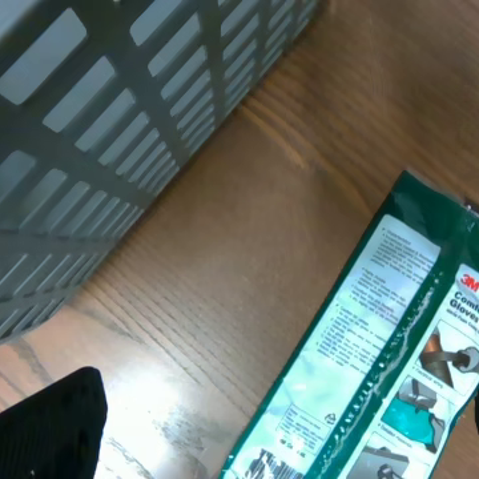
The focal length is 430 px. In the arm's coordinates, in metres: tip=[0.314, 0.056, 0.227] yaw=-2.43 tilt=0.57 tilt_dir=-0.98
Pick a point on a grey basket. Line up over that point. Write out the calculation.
Grey basket: pixel (11, 181)
Where the gripper would land: (261, 319)
Error right in the picture ≈ -0.079 m
Error up in the picture ≈ 0.052 m
Picture right, in the arm's axes = (cos(yaw), sin(yaw)) = (cos(-2.43), sin(-2.43)) = (-0.757, -0.653)
Picture up, in the arm's axes = (-sin(yaw), cos(yaw)) = (0.653, -0.757)
Move = error right * picture right + error up * picture up = -0.079 * (-0.757, -0.653) + 0.052 * (0.653, -0.757) = (0.094, 0.012) m
Target = tip + move = (0.314, 0.056) + (0.094, 0.012) = (0.408, 0.068) m
Length of the move = sqrt(0.094^2 + 0.012^2) = 0.095 m
Lined up already (within 0.02 m)? 0.095 >= 0.02, so no
